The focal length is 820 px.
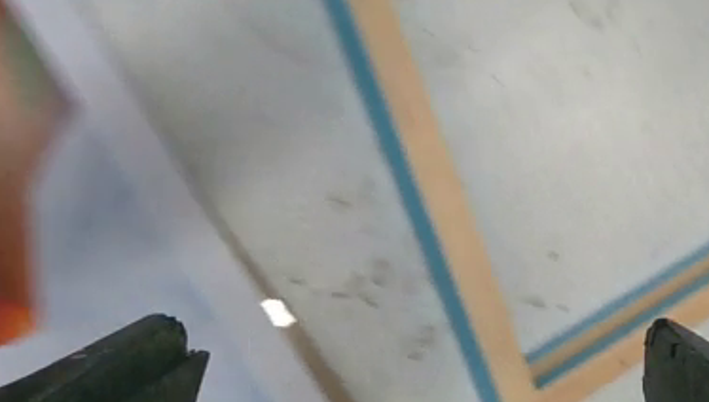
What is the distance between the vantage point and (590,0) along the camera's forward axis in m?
0.329

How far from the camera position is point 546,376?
12.97 inches

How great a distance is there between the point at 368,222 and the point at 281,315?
46 millimetres

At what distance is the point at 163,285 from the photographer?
0.274 meters

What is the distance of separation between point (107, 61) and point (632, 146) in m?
0.210

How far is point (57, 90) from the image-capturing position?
26.0cm

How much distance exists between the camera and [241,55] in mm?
283

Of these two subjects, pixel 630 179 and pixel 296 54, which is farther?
pixel 630 179

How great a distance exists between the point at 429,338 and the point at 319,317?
0.046 meters

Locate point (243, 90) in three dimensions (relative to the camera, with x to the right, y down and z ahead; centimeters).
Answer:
(-3.6, -3.7, 28.5)

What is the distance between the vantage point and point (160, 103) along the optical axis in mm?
275

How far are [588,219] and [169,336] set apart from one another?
0.236 m

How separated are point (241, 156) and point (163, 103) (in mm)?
30

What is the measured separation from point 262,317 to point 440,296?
0.071m

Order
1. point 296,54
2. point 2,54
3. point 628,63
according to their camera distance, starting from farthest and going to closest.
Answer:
point 628,63 > point 296,54 > point 2,54

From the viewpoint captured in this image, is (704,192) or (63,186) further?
(704,192)

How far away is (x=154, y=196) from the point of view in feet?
0.891

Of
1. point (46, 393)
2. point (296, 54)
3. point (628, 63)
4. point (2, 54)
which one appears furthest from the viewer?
point (628, 63)

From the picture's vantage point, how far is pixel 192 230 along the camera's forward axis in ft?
0.906

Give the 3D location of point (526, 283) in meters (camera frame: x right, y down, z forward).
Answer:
(0.070, 0.034, 0.328)

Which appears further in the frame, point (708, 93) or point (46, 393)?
point (708, 93)

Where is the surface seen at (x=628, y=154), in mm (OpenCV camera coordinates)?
(117, -20, 341)

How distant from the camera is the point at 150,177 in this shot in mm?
271
